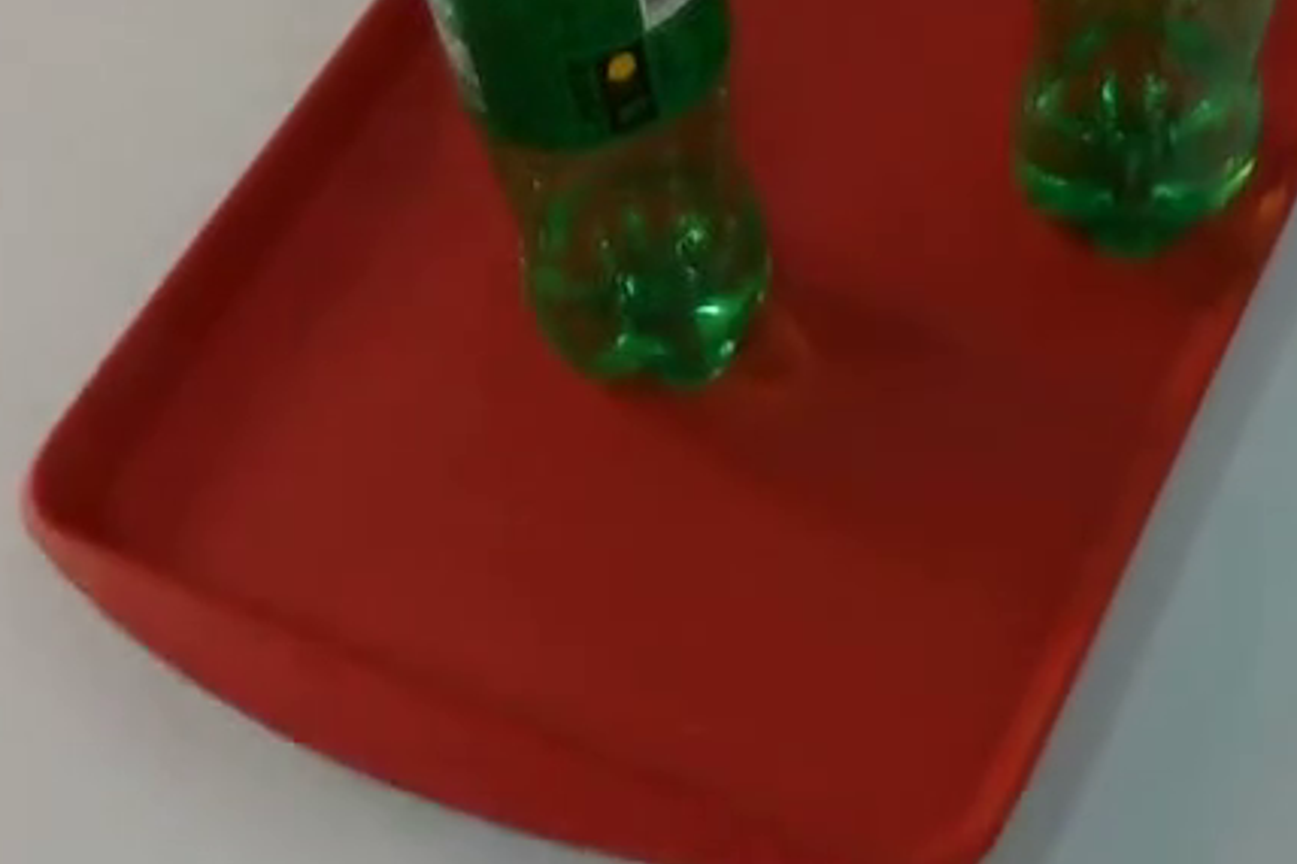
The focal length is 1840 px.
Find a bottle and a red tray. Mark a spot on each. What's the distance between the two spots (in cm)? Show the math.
Bottle: at (1156, 7), depth ≈ 41.0 cm
Red tray: at (759, 629), depth ≈ 44.0 cm
Offset across the image ≈ 16.3 cm
Depth offset = 44.0 - 41.0 = 3.0 cm
Total distance = √(offset across the image² + depth offset²) = √(16.3² + 3.0²) = 16.6 cm
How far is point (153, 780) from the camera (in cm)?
43.2
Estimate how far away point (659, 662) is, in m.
0.44
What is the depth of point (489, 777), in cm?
41.7
